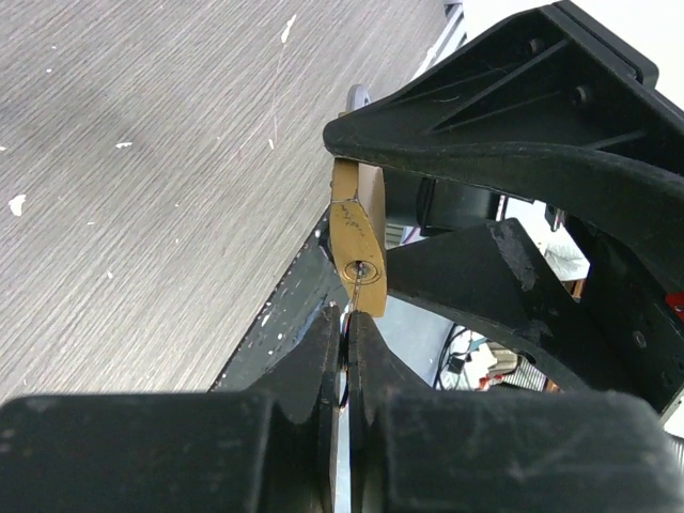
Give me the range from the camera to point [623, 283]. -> Estimated at 5.7 inches.
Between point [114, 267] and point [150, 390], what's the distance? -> That's roughly 3.6 inches.
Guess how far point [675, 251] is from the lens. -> Maybe 3.8 inches.
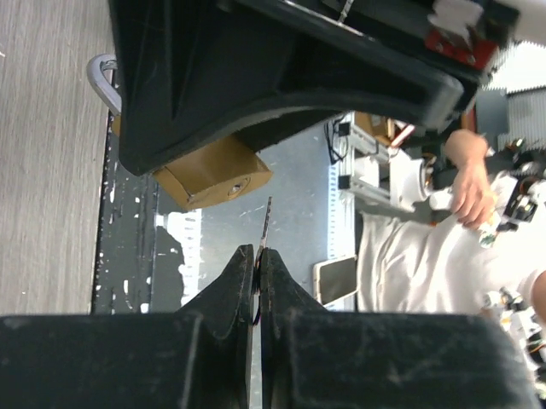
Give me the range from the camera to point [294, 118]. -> Estimated at 7.2 inches.
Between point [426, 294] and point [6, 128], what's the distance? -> That's roughly 35.5 inches.
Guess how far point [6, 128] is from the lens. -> Maybe 11.3 inches.
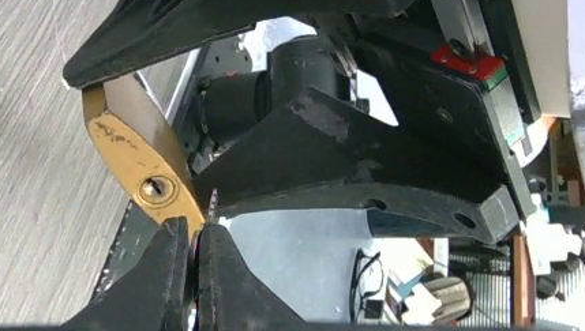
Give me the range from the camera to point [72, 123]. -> Estimated at 15.1 inches.
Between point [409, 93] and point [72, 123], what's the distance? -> That's roughly 10.6 inches.
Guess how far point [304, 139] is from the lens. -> Maybe 9.0 inches.
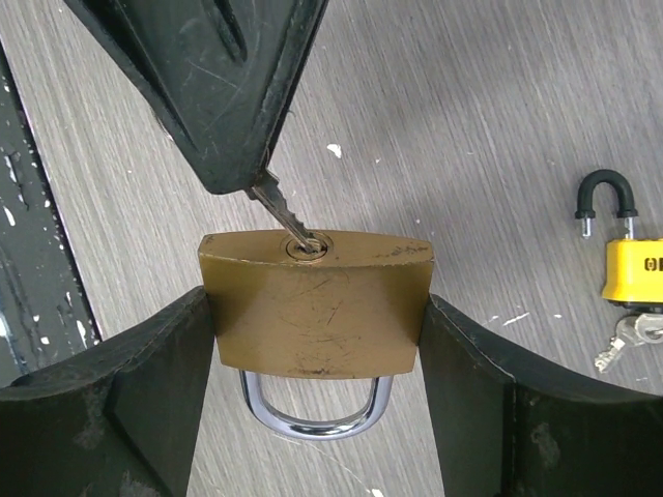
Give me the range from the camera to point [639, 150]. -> Estimated at 10.4 inches.
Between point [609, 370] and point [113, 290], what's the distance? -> That's roughly 12.7 inches.
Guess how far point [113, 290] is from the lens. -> Maybe 11.8 inches.
